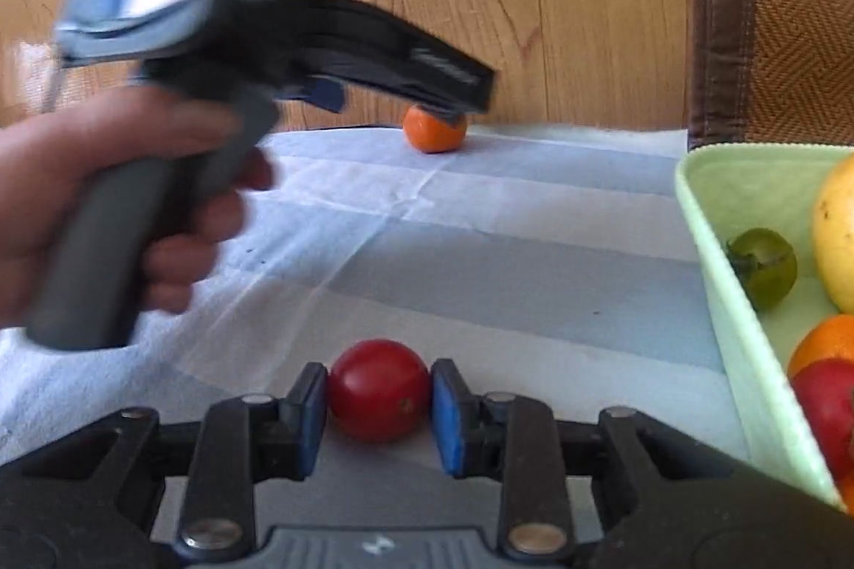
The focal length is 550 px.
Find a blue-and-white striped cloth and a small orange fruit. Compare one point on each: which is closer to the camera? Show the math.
Blue-and-white striped cloth: at (544, 266), depth ~ 21.8 cm
Small orange fruit: at (433, 136), depth ~ 32.4 cm
Depths: 21.8 < 32.4
Closer to the camera: blue-and-white striped cloth
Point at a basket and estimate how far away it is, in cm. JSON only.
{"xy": [733, 190], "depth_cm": 17.1}
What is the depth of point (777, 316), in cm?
16.3
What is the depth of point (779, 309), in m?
0.164
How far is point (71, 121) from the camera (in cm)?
13.5
